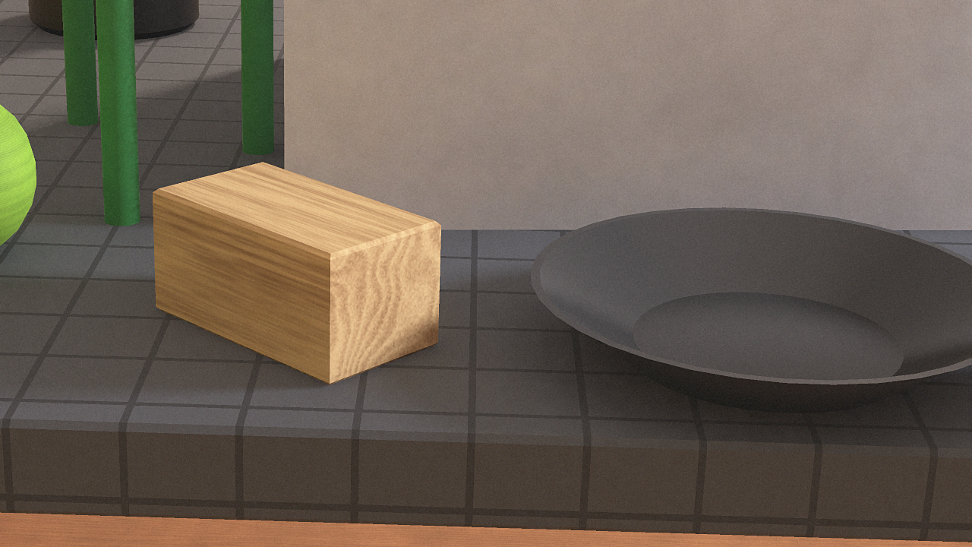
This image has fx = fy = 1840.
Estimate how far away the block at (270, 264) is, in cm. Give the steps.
Physical span ~ 9.7 cm
Opposite edges: (154, 224), (438, 322)
Apparent span = sqrt((438 - 154)**2 + (322 - 224)**2) = 300 px
Depth = focal length * physical span / apparent span = 1840 * 9.7 / 300 = 59.5 cm
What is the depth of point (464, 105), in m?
0.671
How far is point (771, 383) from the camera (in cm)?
51.1
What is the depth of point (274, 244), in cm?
55.1
